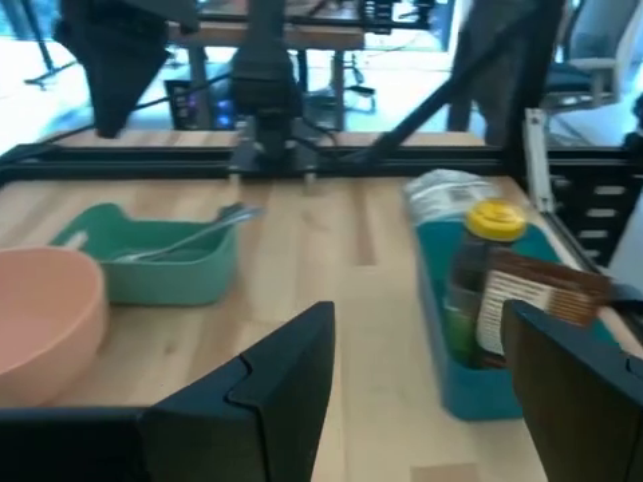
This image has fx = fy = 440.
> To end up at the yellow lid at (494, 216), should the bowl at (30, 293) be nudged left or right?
right
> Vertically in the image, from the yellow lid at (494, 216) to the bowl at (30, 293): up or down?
down
